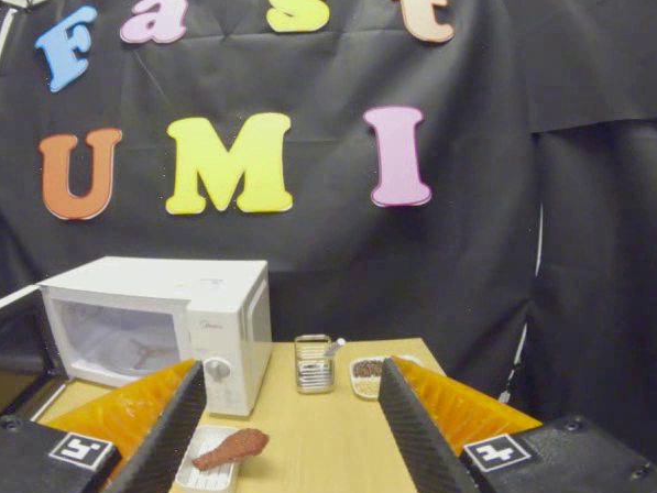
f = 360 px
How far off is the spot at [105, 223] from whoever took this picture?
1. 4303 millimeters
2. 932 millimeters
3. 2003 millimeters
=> 2.
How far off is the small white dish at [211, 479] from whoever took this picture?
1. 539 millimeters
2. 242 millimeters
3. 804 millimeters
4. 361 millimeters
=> 4.
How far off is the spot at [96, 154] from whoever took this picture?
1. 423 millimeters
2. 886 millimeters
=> 2.
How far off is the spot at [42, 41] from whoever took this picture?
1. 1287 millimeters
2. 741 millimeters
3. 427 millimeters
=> 2.
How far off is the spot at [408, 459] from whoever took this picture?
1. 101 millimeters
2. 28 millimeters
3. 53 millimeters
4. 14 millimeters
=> 1.
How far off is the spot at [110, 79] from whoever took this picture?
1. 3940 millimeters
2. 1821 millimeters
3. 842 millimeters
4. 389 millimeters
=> 3.
